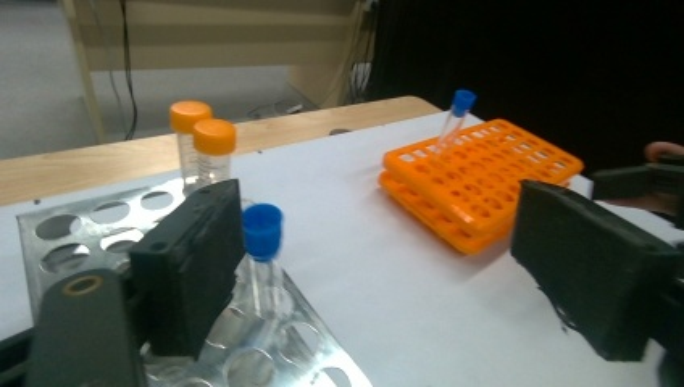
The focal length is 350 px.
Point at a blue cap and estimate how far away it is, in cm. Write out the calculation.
Pixel: (262, 216)
Opposite edges: (262, 203), (262, 260)
Size in the image = 260 - 203 = 57 px
Real size ≈ 2.2 cm
Distance from the camera = focal length * real size / size in the image = 350 * 2.2 / 57 = 13.5 cm
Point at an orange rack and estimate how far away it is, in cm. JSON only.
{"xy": [454, 187], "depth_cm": 32.2}
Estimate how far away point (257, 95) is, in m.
2.102
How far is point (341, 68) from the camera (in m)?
1.848
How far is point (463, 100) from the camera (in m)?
0.295
